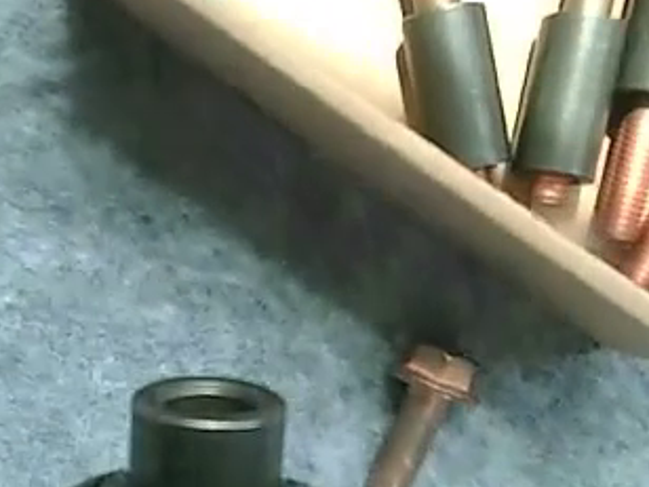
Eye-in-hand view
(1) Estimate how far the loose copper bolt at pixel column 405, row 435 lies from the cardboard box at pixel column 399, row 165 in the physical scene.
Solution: 6 cm
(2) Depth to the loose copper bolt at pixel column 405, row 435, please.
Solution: 21 cm
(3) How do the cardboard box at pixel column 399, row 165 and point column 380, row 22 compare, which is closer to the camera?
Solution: the cardboard box at pixel column 399, row 165
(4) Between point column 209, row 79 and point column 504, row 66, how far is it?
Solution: 7 cm
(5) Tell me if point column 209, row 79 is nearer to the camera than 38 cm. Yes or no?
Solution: yes
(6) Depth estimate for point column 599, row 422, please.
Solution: 22 cm
